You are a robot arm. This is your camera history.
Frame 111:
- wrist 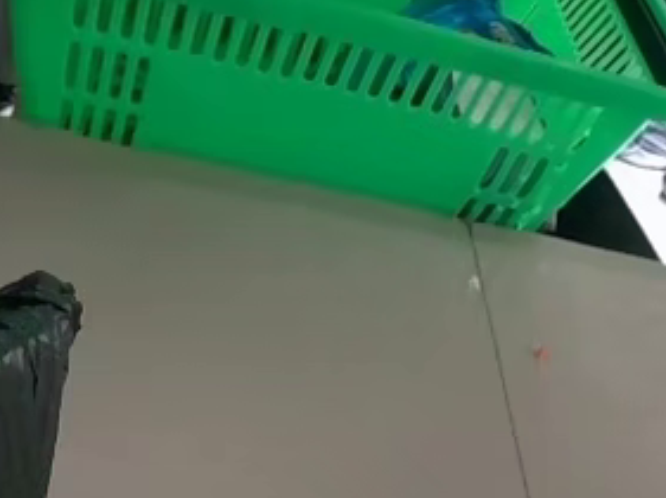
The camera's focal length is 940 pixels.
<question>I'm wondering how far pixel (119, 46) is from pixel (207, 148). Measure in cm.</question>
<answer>8.0 cm</answer>
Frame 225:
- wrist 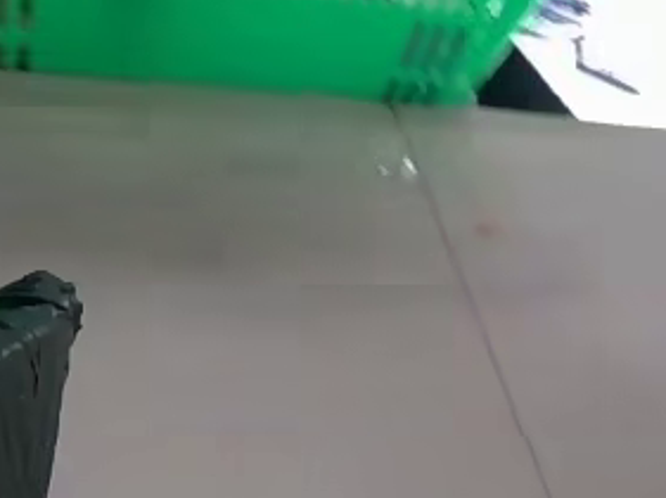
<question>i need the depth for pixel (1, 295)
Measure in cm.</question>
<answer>9.3 cm</answer>
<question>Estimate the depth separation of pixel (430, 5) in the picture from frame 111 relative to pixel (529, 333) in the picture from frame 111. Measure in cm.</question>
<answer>22.6 cm</answer>
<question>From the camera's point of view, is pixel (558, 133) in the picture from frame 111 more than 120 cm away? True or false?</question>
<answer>False</answer>
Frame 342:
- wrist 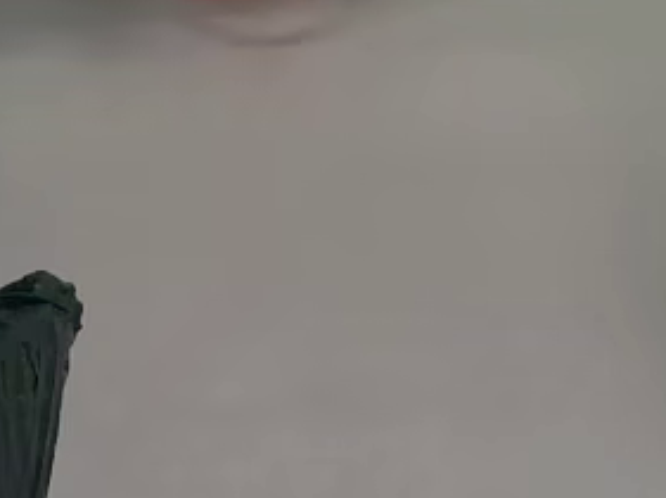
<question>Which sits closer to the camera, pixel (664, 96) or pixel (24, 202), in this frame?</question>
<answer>Pixel (24, 202)</answer>
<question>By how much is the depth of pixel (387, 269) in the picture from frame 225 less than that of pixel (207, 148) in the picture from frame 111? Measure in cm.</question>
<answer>9.3 cm</answer>
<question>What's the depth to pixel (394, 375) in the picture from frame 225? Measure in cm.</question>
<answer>40.6 cm</answer>
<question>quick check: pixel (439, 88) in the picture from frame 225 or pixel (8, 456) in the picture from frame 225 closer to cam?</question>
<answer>Pixel (8, 456) in the picture from frame 225</answer>
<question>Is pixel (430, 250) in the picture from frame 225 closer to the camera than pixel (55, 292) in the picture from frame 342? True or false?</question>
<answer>False</answer>
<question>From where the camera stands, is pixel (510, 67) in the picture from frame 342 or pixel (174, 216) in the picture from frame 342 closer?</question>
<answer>Pixel (174, 216) in the picture from frame 342</answer>
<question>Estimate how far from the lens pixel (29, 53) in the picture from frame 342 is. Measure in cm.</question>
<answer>34.2 cm</answer>
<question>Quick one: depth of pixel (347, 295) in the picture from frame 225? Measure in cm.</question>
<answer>43.5 cm</answer>
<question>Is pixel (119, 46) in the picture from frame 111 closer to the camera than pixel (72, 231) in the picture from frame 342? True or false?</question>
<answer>False</answer>
